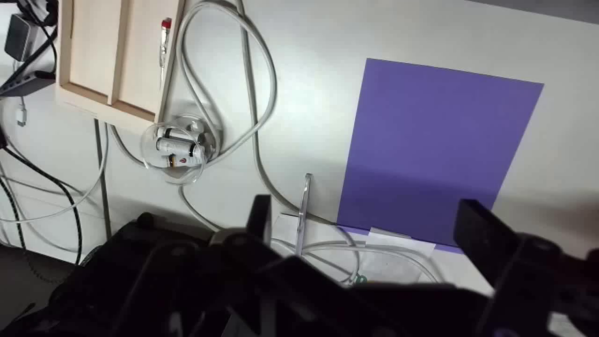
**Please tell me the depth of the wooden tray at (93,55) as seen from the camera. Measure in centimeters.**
~60.7 cm

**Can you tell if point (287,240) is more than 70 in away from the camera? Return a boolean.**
False

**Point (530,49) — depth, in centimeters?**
~49.0 cm

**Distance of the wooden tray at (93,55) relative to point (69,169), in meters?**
~0.279 m

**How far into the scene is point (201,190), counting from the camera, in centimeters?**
~70.3 cm

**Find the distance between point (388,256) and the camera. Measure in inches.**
~26.8 in

